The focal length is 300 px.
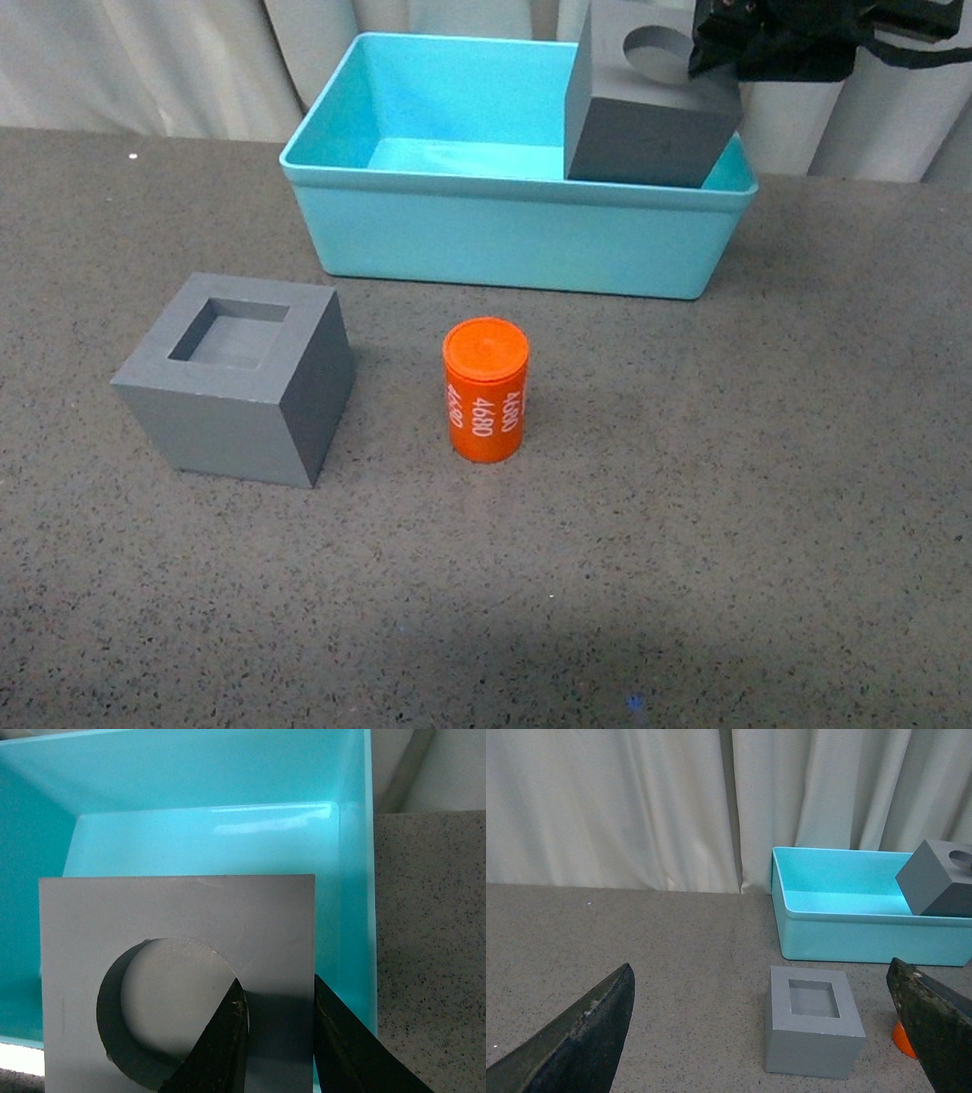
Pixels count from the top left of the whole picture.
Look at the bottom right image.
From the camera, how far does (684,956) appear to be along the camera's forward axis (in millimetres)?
491

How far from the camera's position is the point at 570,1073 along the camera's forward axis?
0.215 feet

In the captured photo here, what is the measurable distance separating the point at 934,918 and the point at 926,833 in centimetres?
27.5

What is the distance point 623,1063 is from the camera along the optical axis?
1.113 ft

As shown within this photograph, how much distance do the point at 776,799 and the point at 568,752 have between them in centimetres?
37.6

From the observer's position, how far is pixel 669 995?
0.424m

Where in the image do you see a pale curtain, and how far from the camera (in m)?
[638,804], 0.581 m

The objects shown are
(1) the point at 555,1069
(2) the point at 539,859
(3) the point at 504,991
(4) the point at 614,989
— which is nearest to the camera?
(1) the point at 555,1069

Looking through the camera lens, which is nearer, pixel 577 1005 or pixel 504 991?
pixel 577 1005

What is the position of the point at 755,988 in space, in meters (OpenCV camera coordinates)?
(0.039, 0.105, 0.439)

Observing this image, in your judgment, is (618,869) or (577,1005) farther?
(618,869)

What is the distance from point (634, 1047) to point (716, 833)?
1.320 feet

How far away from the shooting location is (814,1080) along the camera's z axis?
33.2cm

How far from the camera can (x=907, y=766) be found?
21.51 inches

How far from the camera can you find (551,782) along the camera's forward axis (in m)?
0.555

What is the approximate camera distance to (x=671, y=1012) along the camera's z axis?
1.307 ft

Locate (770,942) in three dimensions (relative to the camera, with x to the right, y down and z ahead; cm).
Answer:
(7.3, 4.8, 52.6)

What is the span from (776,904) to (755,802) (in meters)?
0.186
